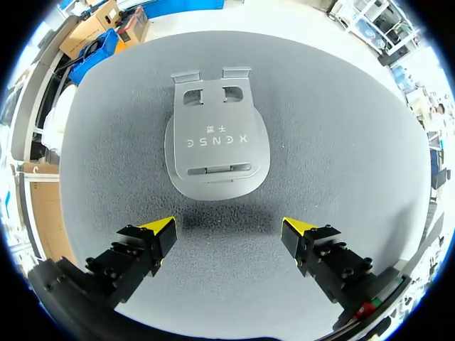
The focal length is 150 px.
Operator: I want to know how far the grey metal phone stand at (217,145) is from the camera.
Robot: I'd say 3.9 inches.
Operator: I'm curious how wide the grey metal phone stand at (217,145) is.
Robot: 3.3 inches or so.
